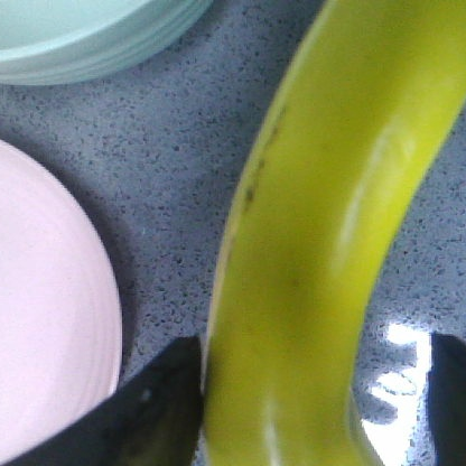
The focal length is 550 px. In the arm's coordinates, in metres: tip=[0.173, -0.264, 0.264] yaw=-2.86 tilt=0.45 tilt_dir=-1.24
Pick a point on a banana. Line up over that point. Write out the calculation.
Banana: pixel (379, 81)
Spot straight below the gripper: (312, 403)
Offset right in the picture: about 0.009 m
Offset up in the picture: about 0.061 m
Picture right, in the arm's axes = (cos(yaw), sin(yaw)) = (cos(-2.86), sin(-2.86)) = (-0.961, -0.278)
Picture up, in the arm's axes = (-sin(yaw), cos(yaw)) = (0.278, -0.961)
Move = offset right * picture right + offset up * picture up = 0.009 * (-0.961, -0.278) + 0.061 * (0.278, -0.961) = (0.008, -0.061) m
New position = tip + move = (0.173, -0.264) + (0.008, -0.061) = (0.181, -0.325) m
Distance to move = sqrt(0.008^2 + (-0.061)^2) = 0.062 m
Lined up before the move (within 0.02 m)? 0.062 >= 0.02, so no
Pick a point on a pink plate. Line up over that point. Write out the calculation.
Pink plate: pixel (38, 316)
Spot straight below the gripper: (312, 403)
Offset right in the picture: about -0.128 m
Offset up in the picture: about 0.010 m
Picture right, in the arm's axes = (cos(yaw), sin(yaw)) = (cos(-2.86), sin(-2.86)) = (-0.961, -0.278)
Picture up, in the arm's axes = (-sin(yaw), cos(yaw)) = (0.278, -0.961)
Move = offset right * picture right + offset up * picture up = -0.128 * (-0.961, -0.278) + 0.010 * (0.278, -0.961) = (0.126, 0.026) m
New position = tip + move = (0.173, -0.264) + (0.126, 0.026) = (0.299, -0.238) m
Distance to move = sqrt(0.126^2 + 0.026^2) = 0.129 m
Lined up before the move (within 0.02 m)? 0.129 >= 0.02, so no
